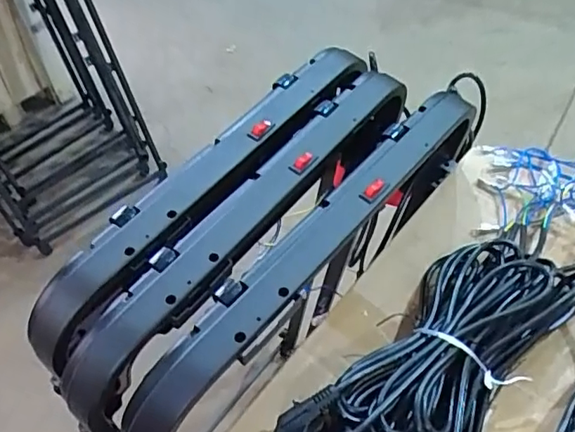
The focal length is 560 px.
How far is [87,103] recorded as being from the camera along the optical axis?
220.5cm

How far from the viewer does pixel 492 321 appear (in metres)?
0.499

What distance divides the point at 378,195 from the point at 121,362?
10.08 inches

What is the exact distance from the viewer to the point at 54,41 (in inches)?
84.49

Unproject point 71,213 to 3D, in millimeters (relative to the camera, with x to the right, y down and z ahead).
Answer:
(-719, -8, 1847)

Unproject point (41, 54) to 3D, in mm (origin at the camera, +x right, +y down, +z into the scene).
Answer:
(-963, -632, 2177)

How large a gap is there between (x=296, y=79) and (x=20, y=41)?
1.900 meters

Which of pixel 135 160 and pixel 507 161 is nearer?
pixel 507 161

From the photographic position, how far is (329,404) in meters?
0.449

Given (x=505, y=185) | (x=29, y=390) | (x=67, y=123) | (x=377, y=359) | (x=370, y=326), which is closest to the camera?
(x=377, y=359)

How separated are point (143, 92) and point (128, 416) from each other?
232.4cm

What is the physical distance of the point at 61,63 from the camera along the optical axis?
2.191m

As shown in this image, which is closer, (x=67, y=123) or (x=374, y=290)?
(x=374, y=290)

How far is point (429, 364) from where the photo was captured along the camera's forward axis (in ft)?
1.552

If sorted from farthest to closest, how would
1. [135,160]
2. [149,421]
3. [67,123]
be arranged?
[67,123] > [135,160] > [149,421]

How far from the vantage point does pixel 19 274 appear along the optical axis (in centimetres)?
174.8

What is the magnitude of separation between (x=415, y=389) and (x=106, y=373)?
25.1cm

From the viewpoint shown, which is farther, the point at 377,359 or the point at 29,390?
the point at 29,390

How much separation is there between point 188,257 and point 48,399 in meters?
1.155

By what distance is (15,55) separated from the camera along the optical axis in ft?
6.968

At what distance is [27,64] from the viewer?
7.100 ft

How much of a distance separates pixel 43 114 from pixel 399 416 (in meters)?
2.235

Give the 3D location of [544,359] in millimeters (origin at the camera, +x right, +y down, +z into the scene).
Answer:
(249, 140, 539)
